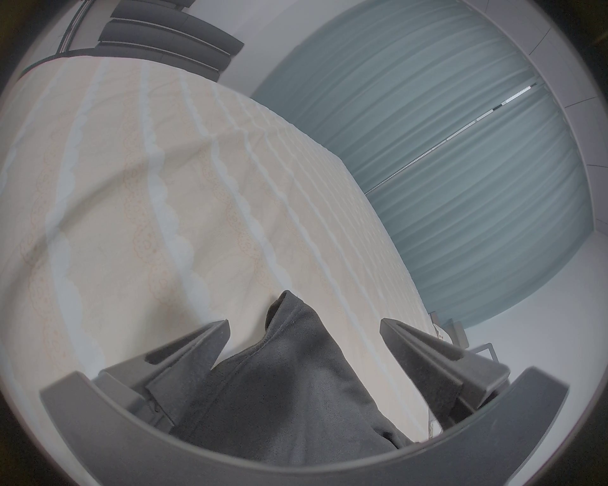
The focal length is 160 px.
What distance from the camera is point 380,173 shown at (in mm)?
1162

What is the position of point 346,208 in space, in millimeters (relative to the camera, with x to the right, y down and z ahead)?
(127, -99, 461)

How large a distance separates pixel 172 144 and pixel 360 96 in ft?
5.063

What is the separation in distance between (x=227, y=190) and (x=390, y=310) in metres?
0.402

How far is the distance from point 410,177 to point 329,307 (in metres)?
1.319

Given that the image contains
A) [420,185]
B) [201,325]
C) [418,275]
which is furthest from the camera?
[418,275]

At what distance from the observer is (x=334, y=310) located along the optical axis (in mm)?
187

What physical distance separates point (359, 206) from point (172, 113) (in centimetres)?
63.3

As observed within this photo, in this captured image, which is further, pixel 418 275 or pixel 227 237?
pixel 418 275

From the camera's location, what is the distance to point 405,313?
44.2 centimetres

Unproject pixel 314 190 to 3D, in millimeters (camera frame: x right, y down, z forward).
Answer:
(23, -106, 329)

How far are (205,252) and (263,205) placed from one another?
0.094 metres

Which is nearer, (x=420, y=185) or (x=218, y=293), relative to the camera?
(x=218, y=293)

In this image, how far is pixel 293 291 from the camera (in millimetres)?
155

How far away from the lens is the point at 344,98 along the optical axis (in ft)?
3.562

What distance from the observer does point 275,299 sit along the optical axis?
0.134 meters

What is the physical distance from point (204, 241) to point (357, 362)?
8.32 inches

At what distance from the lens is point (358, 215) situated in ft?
1.756

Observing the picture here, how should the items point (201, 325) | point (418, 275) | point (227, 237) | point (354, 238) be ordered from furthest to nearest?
point (418, 275) → point (354, 238) → point (227, 237) → point (201, 325)

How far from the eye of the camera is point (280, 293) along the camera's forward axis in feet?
0.465

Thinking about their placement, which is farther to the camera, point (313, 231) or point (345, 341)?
point (313, 231)

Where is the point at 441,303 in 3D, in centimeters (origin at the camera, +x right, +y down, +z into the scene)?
(129.9, 57.0, 119.8)

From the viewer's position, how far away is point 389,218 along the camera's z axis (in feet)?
4.046
